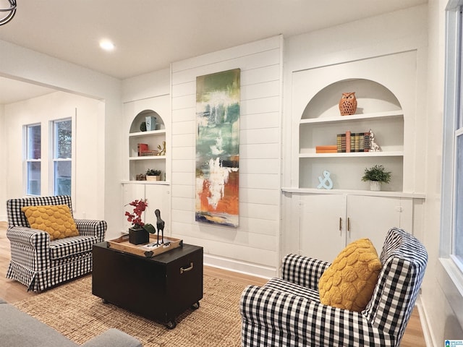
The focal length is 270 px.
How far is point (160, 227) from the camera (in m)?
2.318
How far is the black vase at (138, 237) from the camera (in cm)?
236.3
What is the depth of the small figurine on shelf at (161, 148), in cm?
428.1
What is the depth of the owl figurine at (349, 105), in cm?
279.7
